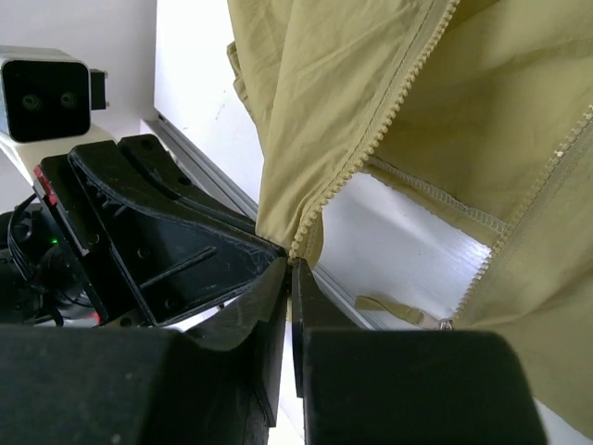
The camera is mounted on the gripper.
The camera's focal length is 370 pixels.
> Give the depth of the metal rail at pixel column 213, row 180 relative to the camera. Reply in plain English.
45.6 cm from the camera.
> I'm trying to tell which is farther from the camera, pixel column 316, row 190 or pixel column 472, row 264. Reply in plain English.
That would be pixel column 472, row 264.
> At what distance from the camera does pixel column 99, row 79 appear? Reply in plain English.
The depth is 20.8 cm.
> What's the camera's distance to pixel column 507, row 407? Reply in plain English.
2.9 cm, roughly.
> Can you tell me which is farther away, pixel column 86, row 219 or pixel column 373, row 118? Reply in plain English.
Pixel column 86, row 219 lies farther out.
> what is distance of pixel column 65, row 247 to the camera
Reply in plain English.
Close to 18.2 cm.
